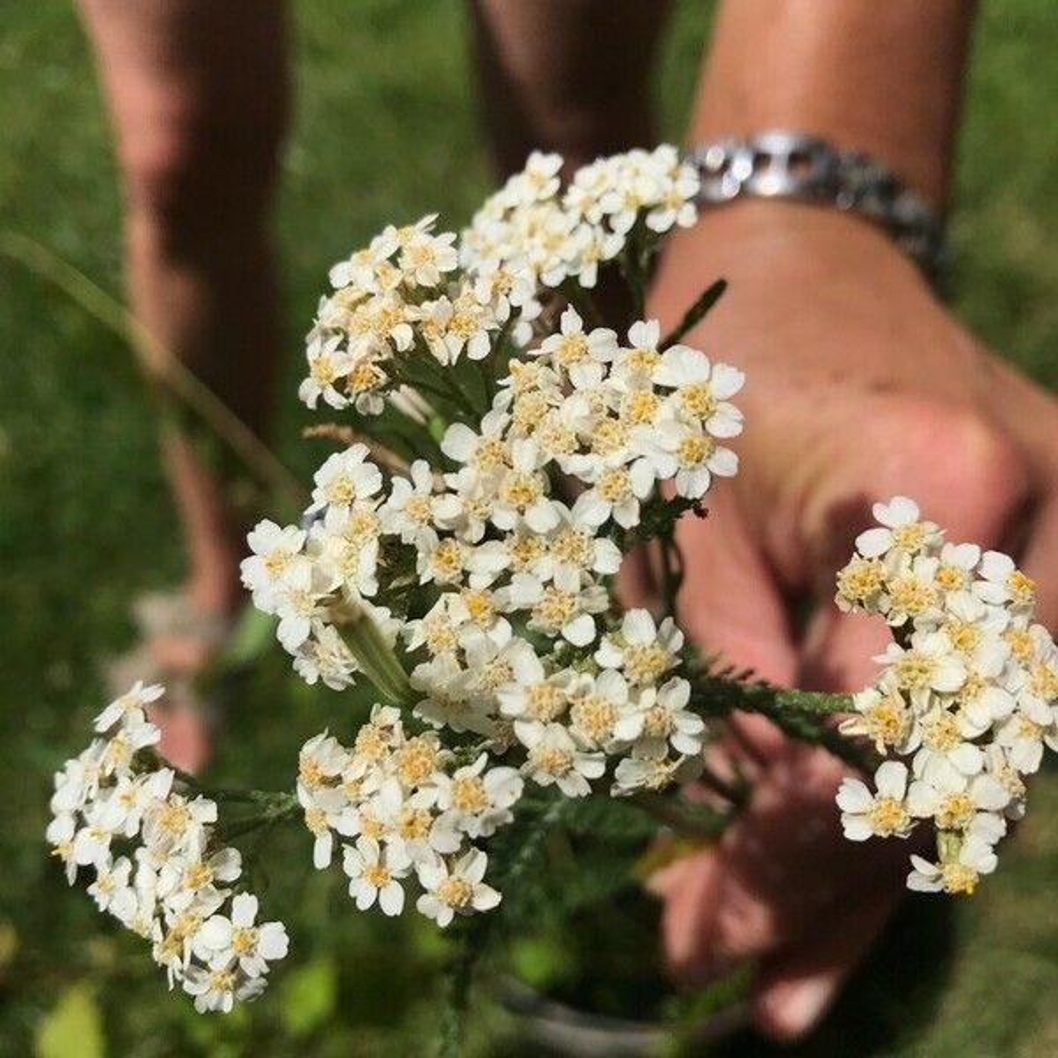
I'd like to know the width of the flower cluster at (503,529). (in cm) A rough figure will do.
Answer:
5 cm
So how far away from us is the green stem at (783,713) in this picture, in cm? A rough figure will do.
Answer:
32 cm
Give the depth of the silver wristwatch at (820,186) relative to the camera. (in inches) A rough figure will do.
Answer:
18 in
